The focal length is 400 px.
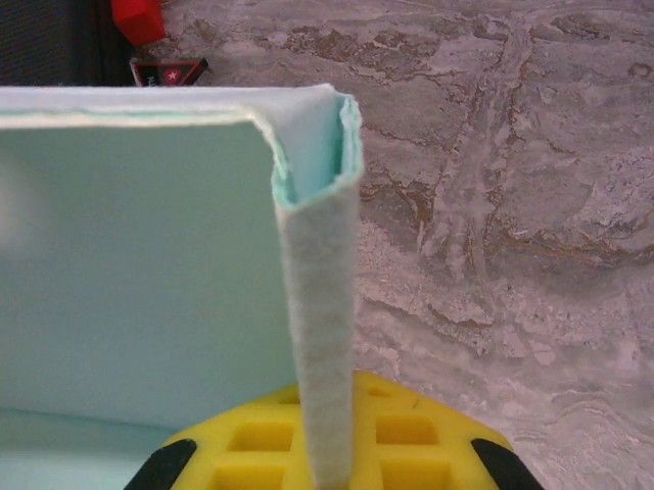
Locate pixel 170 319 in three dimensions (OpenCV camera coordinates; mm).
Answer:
(-40, 19, 100)

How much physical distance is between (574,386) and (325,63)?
0.283m

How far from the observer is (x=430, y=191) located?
10.85 inches

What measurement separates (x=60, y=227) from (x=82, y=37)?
0.858 feet

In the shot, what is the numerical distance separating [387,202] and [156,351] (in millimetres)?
201

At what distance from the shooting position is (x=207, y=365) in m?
0.107

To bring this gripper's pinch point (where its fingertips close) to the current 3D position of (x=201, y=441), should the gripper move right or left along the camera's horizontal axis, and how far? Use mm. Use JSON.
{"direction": "left", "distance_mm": 21}

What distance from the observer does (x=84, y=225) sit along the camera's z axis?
0.091 metres

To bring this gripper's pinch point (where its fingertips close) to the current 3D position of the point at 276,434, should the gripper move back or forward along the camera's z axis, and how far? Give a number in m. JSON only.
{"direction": "back", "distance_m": 0.022}

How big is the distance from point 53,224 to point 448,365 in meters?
0.222

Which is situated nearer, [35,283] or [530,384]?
[35,283]

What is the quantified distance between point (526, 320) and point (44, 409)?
24.5 centimetres

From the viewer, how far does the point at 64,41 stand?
0.274 m

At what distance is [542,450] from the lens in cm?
22.7

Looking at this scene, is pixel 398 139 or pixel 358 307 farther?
pixel 398 139

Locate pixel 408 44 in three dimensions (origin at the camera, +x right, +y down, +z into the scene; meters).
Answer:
(0.062, -0.156, 0.307)

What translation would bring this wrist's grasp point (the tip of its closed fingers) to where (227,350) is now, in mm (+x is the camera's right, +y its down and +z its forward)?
(-27, -8, 10)

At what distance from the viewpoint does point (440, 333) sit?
252 millimetres

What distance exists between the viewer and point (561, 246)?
25.3 centimetres

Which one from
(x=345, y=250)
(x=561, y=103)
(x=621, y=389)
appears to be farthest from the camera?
(x=561, y=103)

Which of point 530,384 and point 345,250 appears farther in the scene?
point 530,384

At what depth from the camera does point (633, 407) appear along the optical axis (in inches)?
8.87

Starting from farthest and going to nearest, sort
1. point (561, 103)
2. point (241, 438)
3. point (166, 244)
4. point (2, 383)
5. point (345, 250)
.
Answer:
1. point (561, 103)
2. point (2, 383)
3. point (166, 244)
4. point (241, 438)
5. point (345, 250)

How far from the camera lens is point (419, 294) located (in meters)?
0.260

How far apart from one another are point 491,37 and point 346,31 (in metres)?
0.111

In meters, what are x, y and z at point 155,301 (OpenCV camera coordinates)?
(-0.043, 0.014, 0.098)

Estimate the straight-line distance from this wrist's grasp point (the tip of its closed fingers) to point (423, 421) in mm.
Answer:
29
